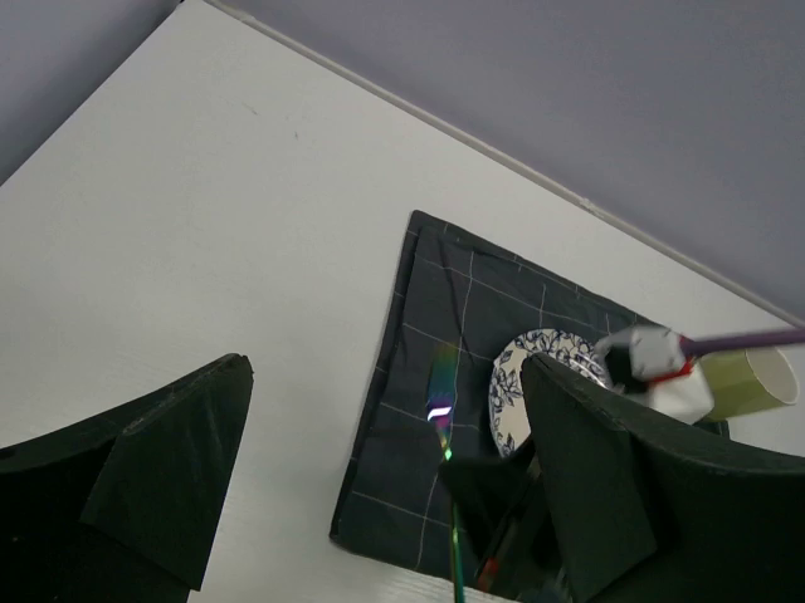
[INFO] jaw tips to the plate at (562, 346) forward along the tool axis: 0.231 metres.
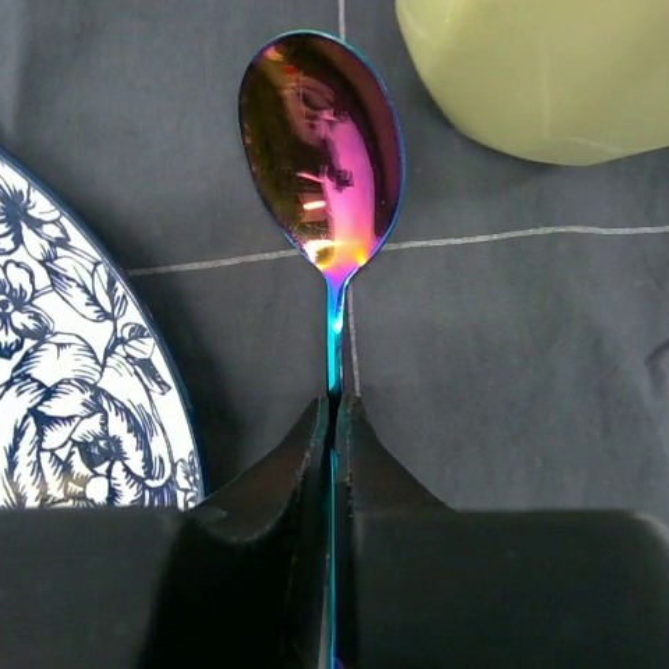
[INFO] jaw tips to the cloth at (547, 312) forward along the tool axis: 0.021 metres.
